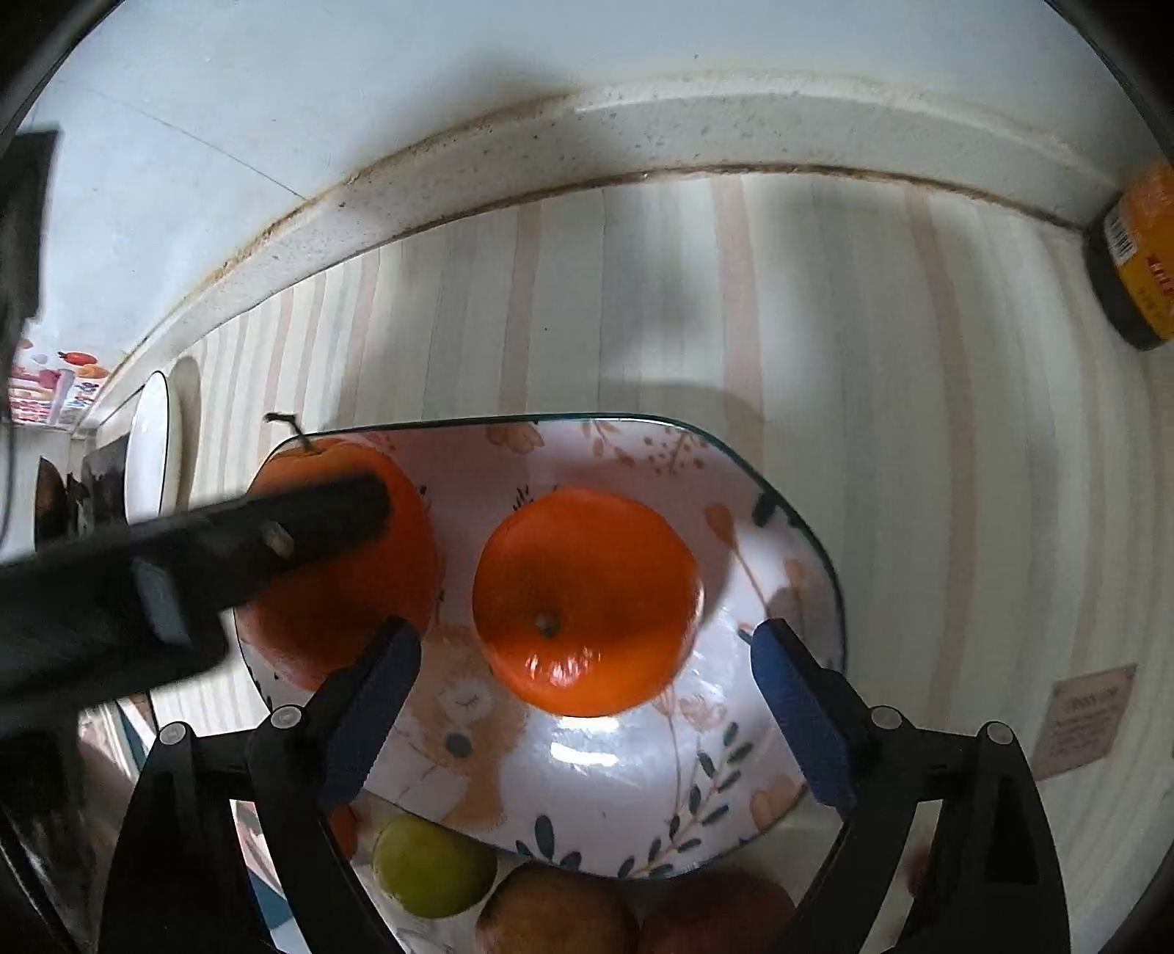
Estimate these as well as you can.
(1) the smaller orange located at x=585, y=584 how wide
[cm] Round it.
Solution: approximately 6 cm
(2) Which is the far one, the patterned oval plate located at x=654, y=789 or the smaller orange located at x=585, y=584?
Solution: the patterned oval plate
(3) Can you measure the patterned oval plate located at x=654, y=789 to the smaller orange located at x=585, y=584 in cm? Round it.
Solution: approximately 9 cm
